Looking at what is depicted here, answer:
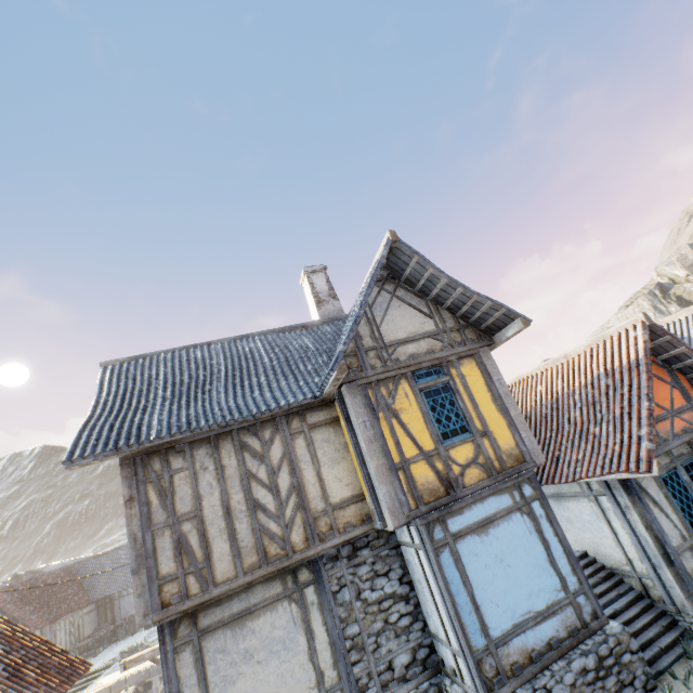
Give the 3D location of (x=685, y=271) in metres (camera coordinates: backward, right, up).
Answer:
(-35.72, 34.99, 7.76)

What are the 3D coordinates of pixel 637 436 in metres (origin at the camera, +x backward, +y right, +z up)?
(-7.38, 6.19, -1.92)

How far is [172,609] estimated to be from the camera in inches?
239

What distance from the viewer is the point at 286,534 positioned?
22.8ft

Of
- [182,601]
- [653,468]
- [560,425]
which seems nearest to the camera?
[182,601]

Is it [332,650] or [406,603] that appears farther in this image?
[406,603]

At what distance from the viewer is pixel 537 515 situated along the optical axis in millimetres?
7348

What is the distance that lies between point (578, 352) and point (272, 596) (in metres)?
10.1

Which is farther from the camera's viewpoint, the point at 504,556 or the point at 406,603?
the point at 406,603

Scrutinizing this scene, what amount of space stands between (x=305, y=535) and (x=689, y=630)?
798cm

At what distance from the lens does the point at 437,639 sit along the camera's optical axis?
6.99m

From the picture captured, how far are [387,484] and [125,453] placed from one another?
16.8ft

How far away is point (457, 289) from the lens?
841 centimetres

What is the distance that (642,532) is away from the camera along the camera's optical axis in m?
7.63

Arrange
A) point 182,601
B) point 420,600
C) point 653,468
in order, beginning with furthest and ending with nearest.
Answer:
point 420,600 → point 653,468 → point 182,601

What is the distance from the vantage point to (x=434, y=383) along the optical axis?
320 inches

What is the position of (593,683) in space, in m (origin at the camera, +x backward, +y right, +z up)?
(-6.04, 4.31, -5.87)

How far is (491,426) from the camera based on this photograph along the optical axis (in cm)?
807

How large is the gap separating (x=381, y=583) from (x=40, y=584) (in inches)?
1216

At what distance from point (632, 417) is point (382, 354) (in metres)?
5.74

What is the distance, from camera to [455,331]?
892 cm

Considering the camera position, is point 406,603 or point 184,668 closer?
point 184,668

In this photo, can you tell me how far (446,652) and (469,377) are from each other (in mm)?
5621
